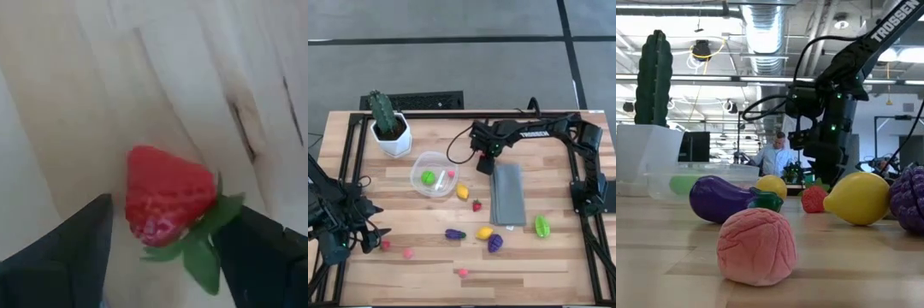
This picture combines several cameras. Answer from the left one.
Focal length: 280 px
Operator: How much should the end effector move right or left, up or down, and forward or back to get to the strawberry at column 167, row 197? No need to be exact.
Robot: Right 1 millimeter / up 11 millimeters / back 16 millimeters.
